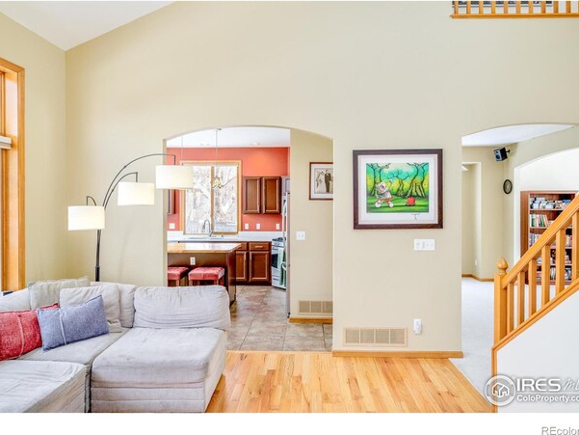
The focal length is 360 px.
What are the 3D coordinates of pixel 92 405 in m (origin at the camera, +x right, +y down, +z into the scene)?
(-1.41, 1.35, 2.62)

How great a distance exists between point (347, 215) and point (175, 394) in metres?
2.20

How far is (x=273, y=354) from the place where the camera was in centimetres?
379

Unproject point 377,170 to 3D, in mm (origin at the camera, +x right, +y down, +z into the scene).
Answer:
(889, -478, 3655)

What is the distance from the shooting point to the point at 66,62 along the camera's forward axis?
387cm

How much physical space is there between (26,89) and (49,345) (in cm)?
234

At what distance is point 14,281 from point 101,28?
2.60 metres

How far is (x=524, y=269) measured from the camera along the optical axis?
8.28ft

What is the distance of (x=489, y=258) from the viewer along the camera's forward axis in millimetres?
7292

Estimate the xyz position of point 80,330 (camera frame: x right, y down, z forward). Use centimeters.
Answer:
(-169, 91, 296)

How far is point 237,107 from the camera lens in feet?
12.3

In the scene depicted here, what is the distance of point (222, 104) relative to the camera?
3745mm

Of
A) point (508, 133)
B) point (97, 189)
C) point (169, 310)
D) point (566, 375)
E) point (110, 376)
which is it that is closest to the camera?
point (566, 375)

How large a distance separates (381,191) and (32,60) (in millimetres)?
3586

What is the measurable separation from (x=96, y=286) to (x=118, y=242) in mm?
632

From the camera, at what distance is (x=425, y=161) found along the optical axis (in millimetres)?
3625

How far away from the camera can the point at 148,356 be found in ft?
8.75

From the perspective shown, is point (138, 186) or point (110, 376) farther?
point (138, 186)

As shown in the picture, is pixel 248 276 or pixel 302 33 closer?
pixel 302 33

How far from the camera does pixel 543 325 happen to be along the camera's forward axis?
7.53ft

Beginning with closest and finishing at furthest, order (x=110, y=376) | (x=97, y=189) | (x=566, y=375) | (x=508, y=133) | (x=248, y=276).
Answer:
(x=566, y=375) < (x=110, y=376) < (x=97, y=189) < (x=508, y=133) < (x=248, y=276)

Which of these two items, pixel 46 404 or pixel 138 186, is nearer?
pixel 46 404

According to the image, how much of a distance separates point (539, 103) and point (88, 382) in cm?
469
